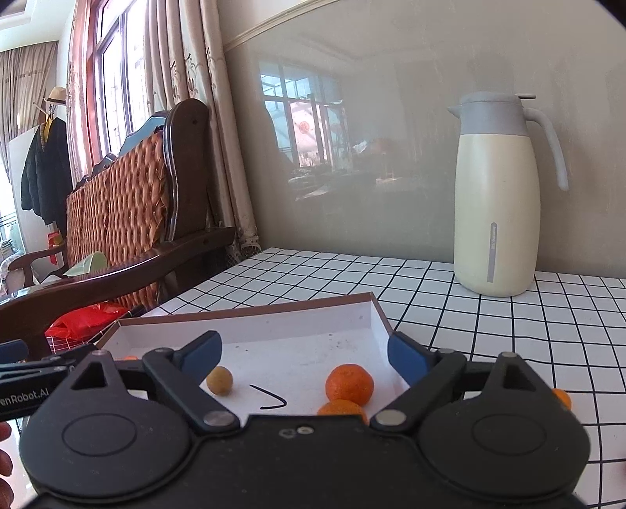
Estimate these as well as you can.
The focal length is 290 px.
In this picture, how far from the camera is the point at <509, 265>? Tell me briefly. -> About 31.1 centimetres.
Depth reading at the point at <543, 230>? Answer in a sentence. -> It's roughly 36.9 centimetres from the lens.
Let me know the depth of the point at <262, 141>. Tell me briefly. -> Somewhere near 64.2 centimetres.
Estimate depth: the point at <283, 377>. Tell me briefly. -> 27.3 centimetres.
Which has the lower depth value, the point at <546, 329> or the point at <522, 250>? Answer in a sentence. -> The closer one is the point at <546, 329>.
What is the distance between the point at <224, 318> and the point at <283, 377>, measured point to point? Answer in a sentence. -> They're about 10.2 centimetres apart.
